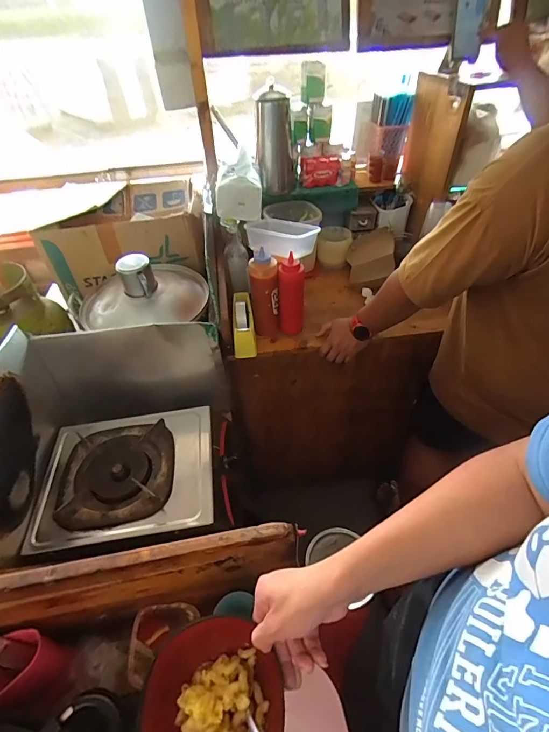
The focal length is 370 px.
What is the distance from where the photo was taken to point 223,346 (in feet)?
3.090

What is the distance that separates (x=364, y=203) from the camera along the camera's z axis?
1245 millimetres

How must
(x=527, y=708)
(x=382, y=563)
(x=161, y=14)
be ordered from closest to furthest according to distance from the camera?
(x=527, y=708) < (x=382, y=563) < (x=161, y=14)

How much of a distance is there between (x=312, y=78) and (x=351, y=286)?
0.597 m

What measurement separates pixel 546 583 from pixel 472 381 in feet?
2.052

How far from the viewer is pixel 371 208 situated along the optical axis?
3.996ft

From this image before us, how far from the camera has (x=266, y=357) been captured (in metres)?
0.979

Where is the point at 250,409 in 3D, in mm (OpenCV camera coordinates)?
(-75, 135, 1151)

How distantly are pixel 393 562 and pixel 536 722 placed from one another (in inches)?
6.57

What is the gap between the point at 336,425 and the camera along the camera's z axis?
1.195m

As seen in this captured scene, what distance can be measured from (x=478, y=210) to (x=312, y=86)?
2.705 ft

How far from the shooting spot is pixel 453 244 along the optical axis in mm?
598

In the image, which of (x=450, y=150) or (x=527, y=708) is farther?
(x=450, y=150)

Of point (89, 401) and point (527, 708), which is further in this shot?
point (89, 401)

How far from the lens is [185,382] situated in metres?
0.902

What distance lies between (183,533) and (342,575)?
1.244 feet

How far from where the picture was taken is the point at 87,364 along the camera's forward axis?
0.827 meters

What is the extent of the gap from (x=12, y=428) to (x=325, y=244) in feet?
3.228

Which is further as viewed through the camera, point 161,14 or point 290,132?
point 290,132

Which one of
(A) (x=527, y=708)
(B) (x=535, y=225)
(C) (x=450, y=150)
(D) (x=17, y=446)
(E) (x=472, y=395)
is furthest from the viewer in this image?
(C) (x=450, y=150)

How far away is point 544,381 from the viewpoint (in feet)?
2.241

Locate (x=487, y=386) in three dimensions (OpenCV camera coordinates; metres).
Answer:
(0.436, 0.041, 0.764)

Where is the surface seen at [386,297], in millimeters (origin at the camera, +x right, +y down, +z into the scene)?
(248, -152, 827)
